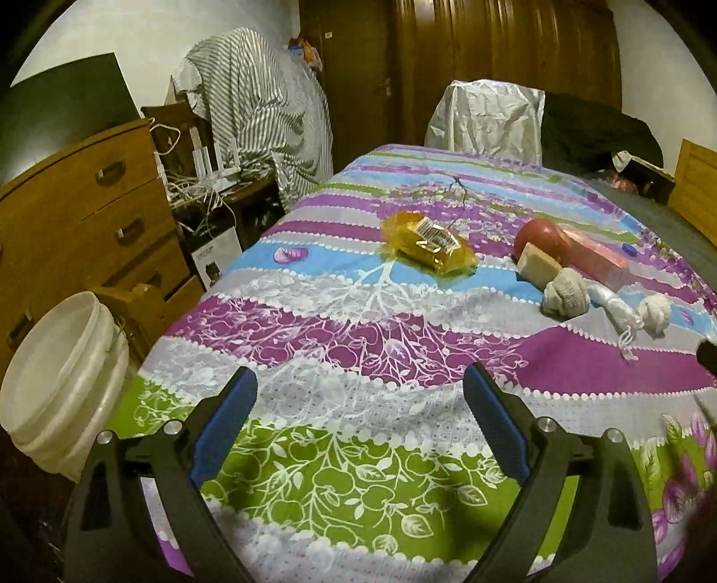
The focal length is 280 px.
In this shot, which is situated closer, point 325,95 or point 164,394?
point 164,394

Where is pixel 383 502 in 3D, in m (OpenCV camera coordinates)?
(0.011, 0.100, 0.107)

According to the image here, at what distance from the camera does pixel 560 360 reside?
16.7 cm

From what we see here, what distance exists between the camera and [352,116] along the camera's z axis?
6.961 ft

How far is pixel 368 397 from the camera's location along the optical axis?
0.521 feet

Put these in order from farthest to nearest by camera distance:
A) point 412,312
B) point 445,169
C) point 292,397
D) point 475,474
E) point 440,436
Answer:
1. point 445,169
2. point 412,312
3. point 292,397
4. point 440,436
5. point 475,474

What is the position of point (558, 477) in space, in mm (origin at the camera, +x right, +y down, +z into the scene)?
(51, 46, 45)

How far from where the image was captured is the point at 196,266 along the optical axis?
0.849m

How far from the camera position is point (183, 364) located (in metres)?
0.175

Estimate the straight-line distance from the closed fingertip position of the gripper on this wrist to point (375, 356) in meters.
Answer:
0.058

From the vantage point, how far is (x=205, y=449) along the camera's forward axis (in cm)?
6.4

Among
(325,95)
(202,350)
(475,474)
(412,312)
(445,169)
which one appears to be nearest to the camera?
(475,474)

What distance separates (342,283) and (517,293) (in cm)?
17.7

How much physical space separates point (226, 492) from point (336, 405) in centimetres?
8.4

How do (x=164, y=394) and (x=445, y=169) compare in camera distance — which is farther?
(x=445, y=169)

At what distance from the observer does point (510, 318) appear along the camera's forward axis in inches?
8.54

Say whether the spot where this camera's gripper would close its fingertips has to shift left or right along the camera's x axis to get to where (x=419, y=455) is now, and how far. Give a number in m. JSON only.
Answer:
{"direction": "right", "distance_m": 0.031}

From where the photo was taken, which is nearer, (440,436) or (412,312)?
(440,436)

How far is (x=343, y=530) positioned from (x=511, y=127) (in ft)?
5.734

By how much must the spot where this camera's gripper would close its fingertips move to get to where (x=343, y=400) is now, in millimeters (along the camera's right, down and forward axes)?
(-10, 27, 27)

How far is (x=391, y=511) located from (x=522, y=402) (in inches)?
3.21

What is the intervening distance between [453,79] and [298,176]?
138.7 cm

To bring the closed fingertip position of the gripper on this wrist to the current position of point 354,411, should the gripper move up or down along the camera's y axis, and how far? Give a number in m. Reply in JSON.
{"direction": "down", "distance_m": 0.031}

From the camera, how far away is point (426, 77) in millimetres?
1484

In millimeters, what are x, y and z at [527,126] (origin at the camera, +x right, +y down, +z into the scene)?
(958, -986, 1143)

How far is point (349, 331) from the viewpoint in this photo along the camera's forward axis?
8.24 inches

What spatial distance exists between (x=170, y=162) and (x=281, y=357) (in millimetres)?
1266
